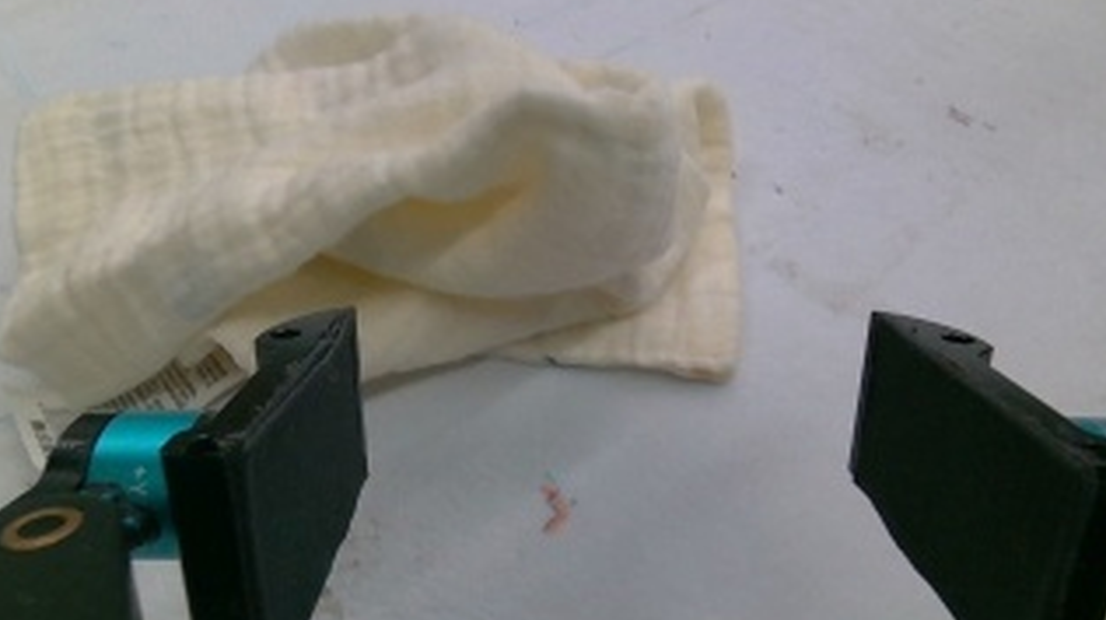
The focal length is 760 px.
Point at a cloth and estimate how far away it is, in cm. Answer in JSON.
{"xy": [456, 183], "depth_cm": 14.4}
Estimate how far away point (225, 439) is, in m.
0.070
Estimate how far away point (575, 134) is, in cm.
13.3
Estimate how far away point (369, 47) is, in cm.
18.9
